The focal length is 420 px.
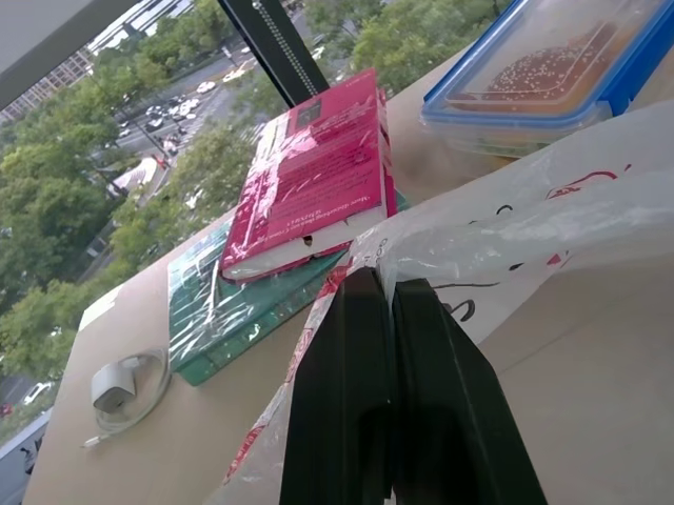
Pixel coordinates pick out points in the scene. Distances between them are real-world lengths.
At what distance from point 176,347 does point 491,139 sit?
275 millimetres

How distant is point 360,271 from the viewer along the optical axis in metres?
0.089

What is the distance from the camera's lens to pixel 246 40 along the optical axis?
1.875 ft

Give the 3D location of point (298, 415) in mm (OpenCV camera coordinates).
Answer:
(-6, 24, 61)

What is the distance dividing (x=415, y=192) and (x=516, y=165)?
0.195 meters

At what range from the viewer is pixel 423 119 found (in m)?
0.285

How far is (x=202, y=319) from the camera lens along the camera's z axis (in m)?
0.330

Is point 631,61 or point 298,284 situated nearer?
point 631,61

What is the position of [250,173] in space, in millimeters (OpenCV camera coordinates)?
(-81, -75, 376)

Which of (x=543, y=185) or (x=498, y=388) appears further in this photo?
(x=543, y=185)

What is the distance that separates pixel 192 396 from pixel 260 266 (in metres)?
0.119

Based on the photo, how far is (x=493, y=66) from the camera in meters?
0.289

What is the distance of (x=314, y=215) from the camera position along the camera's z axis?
28.7 cm

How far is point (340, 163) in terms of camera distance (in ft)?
1.020

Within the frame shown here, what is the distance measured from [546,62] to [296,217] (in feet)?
0.621

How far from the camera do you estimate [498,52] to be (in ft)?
0.978

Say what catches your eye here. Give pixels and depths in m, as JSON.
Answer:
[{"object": "white charger", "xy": [115, 385], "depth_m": 0.355}]

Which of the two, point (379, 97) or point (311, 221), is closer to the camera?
point (311, 221)
